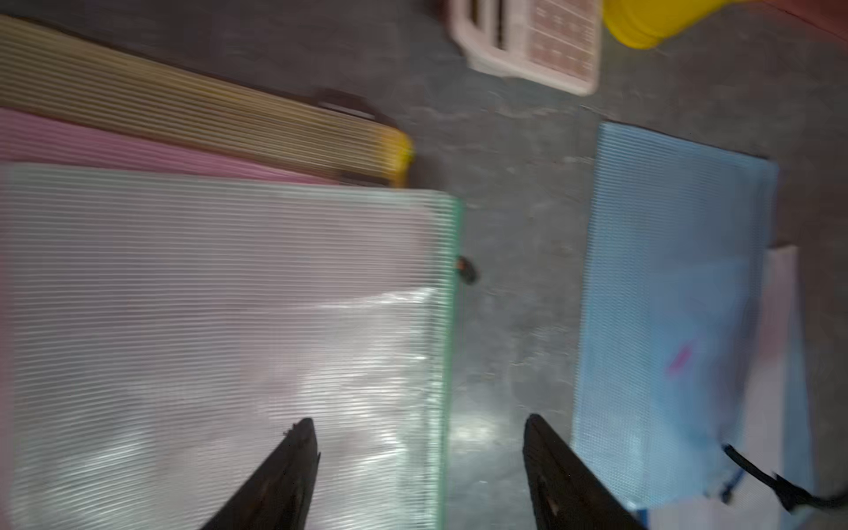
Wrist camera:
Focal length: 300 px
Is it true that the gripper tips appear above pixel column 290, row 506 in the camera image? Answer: Yes.
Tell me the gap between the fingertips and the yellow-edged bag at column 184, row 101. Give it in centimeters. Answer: The gap is 20.5cm.
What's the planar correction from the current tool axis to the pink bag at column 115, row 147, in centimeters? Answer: You'd move 16.6cm to the left and 6.8cm up.
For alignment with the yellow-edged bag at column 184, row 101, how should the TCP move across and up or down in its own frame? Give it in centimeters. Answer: Go 13.5cm to the left and 8.9cm up.
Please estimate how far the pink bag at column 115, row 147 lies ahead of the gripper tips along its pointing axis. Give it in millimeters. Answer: 107mm ahead.
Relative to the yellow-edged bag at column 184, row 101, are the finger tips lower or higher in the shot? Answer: The finger tips are lower in the shot.
